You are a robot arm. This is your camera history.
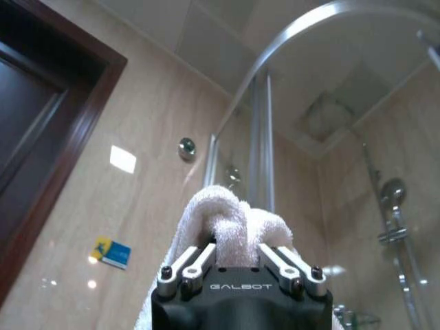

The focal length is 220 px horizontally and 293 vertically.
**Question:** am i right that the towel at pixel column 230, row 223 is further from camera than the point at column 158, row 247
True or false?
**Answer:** False.

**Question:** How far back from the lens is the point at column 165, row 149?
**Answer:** 1.07 m.

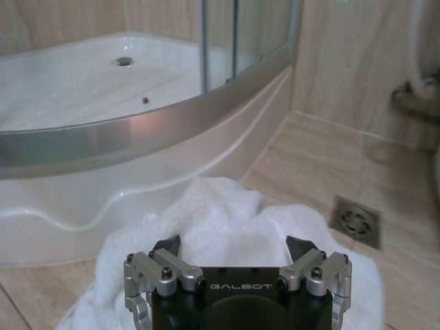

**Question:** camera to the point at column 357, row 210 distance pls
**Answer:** 0.48 m.

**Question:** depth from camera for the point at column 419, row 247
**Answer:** 0.42 m.

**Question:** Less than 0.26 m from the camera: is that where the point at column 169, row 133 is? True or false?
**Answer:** False.

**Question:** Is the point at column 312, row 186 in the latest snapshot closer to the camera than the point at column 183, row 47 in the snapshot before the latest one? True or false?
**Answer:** True.

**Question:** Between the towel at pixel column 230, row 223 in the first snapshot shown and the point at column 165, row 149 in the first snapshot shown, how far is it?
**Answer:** 0.95 m.

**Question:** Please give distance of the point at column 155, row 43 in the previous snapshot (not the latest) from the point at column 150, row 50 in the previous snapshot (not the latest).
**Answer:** 0.06 m.

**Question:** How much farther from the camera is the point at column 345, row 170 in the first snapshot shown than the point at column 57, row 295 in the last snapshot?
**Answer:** 1.09 m.

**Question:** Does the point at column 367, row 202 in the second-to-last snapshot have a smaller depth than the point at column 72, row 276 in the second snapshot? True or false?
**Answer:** False.

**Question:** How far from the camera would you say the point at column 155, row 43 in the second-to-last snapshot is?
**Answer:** 1.32 m.

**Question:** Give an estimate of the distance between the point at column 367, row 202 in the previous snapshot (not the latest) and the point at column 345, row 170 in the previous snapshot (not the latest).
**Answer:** 0.24 m.

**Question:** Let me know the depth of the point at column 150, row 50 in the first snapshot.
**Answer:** 1.29 m.

